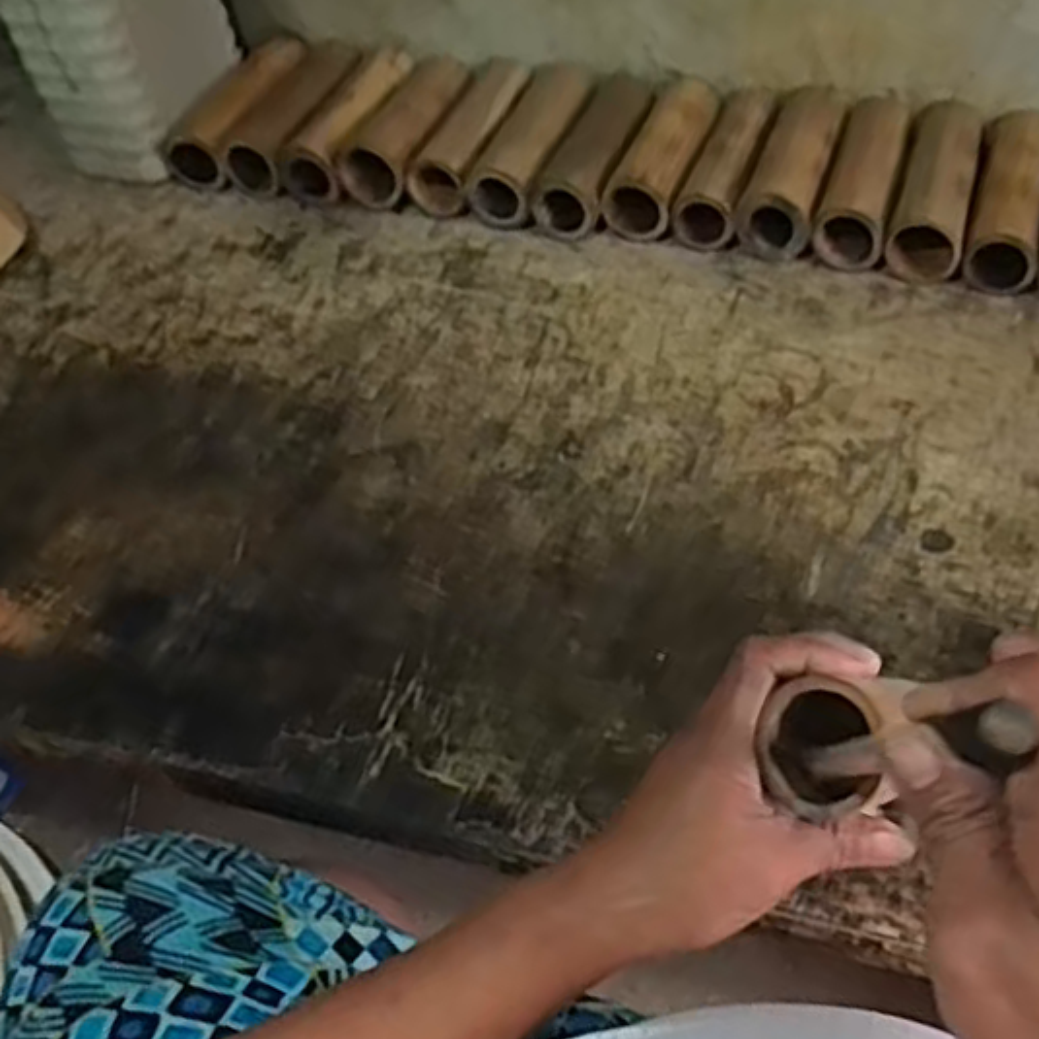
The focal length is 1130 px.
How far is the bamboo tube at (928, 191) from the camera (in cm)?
88.7
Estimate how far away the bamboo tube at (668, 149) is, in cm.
93.2
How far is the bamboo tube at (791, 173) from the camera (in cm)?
90.8
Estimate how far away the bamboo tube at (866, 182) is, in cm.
90.0
